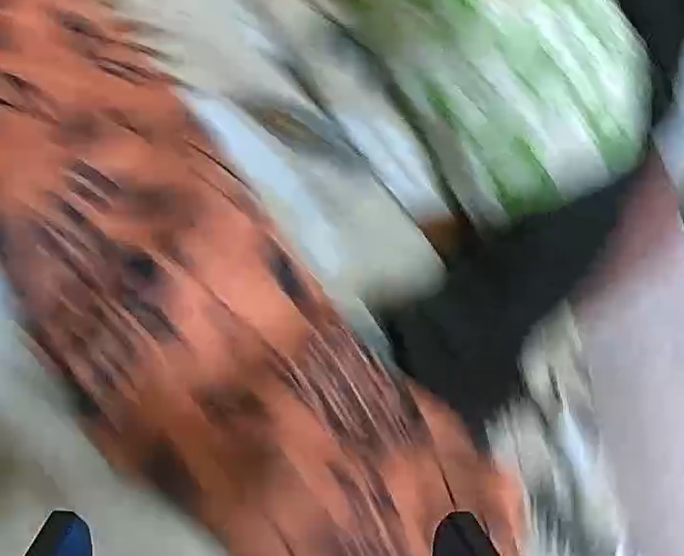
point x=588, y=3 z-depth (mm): 300
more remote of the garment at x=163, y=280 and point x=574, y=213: point x=574, y=213
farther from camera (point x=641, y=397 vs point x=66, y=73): point x=641, y=397
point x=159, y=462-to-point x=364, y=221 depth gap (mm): 143
